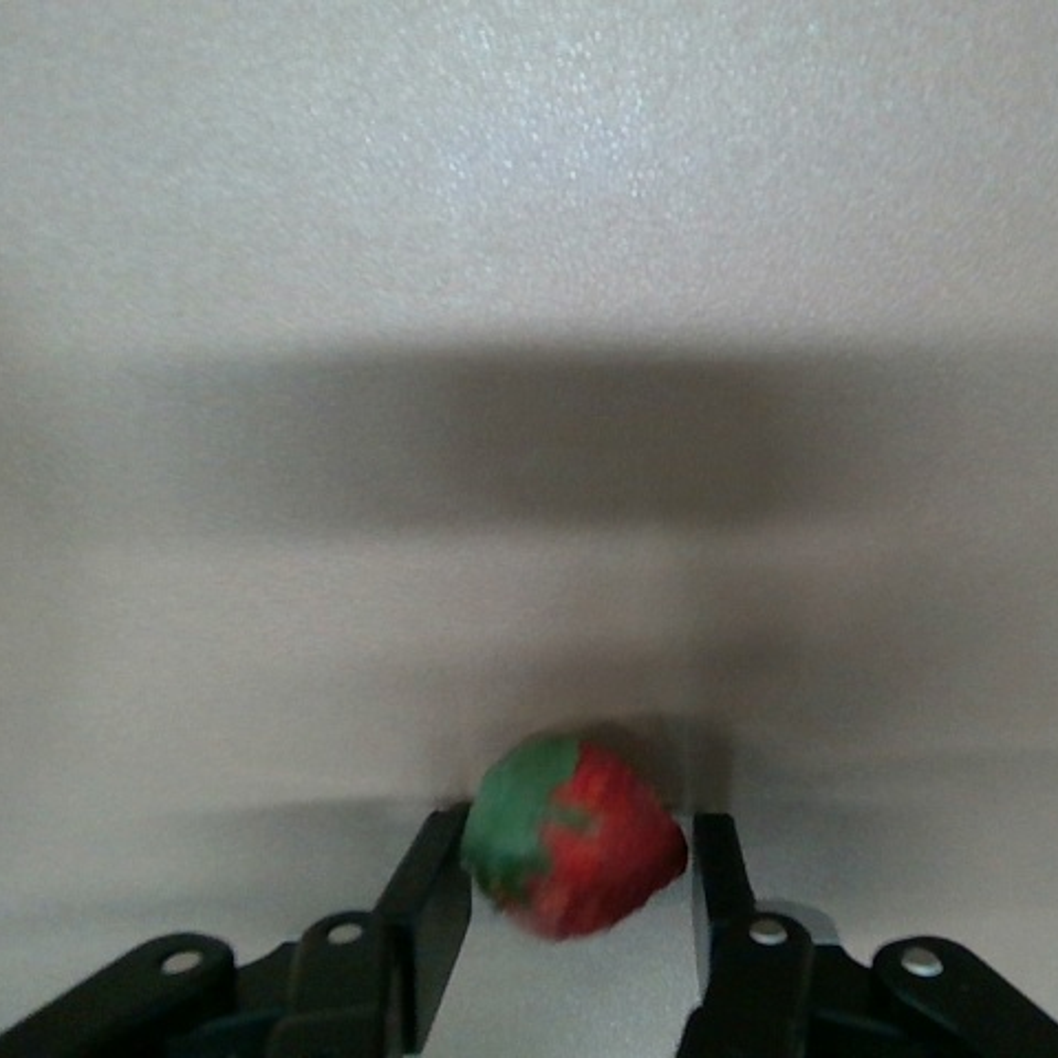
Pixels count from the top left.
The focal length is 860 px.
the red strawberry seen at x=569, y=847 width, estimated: 1.2 in
